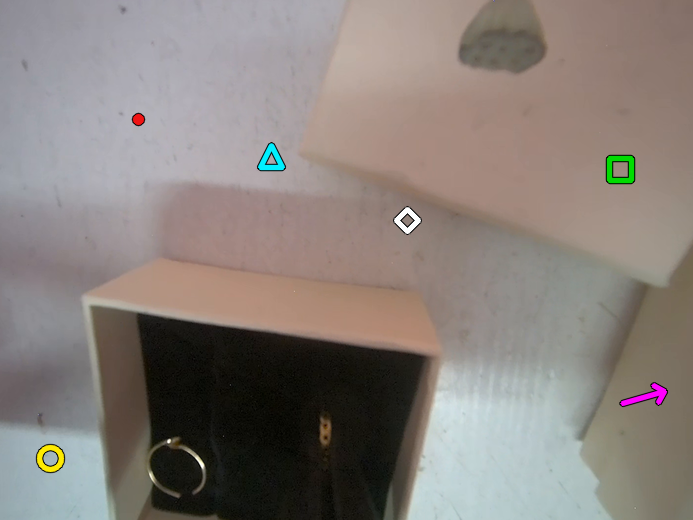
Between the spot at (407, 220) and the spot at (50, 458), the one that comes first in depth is the spot at (407, 220).
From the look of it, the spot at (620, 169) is 75 mm from the camera.
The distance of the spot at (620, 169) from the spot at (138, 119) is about 126 mm.
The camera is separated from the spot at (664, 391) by 88 mm.
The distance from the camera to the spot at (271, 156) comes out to 98 mm.
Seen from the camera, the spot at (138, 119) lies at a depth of 97 mm.
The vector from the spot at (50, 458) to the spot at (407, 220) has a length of 173 mm.
